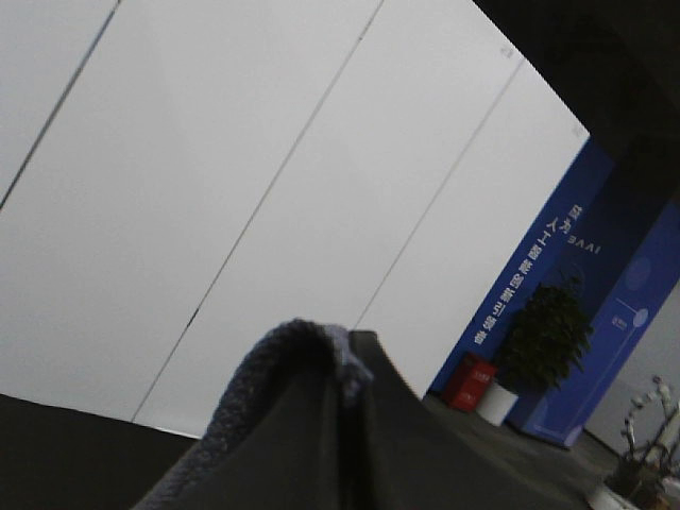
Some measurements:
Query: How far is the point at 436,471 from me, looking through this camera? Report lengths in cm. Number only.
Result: 6.7
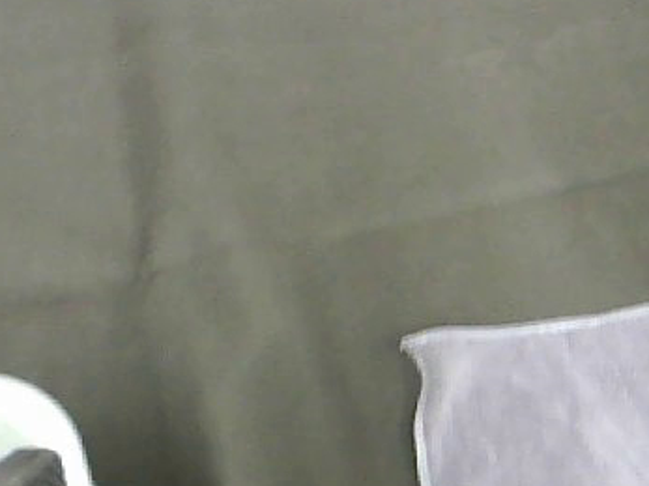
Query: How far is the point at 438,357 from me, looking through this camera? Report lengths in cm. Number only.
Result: 53.7
